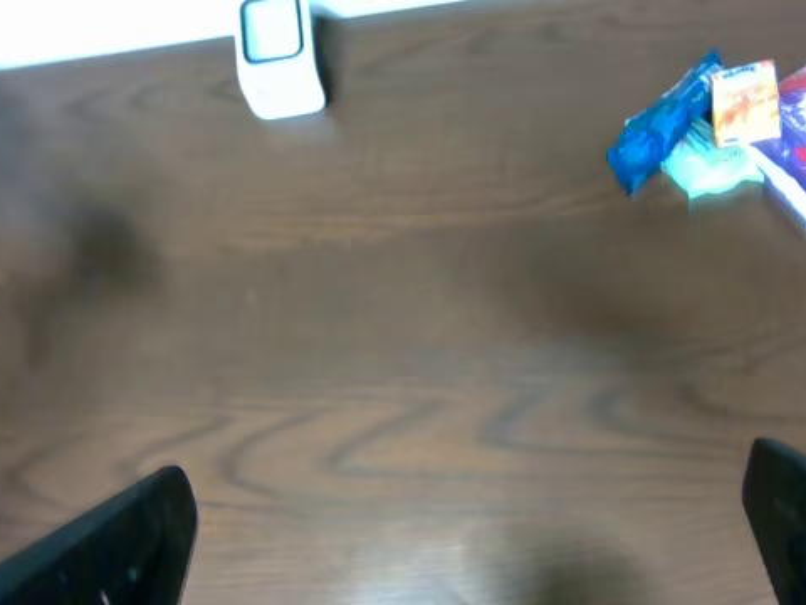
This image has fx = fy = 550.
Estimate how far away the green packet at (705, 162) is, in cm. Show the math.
Actual size ≈ 6.7 cm
Edge pixels: (679, 143), (736, 185)
Apparent size = √((736 - 679)² + (185 - 143)²) = 71 px
Depth = focal length × actual size / apparent size = 550 × 6.7 / 71 = 51.9 cm
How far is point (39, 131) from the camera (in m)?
0.693
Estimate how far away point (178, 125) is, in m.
0.666
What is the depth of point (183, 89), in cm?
69.1
